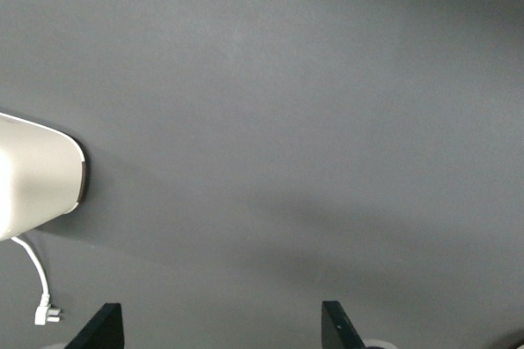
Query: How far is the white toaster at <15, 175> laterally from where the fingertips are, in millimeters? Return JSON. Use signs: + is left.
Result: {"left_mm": 266}
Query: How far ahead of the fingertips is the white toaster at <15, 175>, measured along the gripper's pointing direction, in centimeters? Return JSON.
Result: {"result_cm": 24.9}
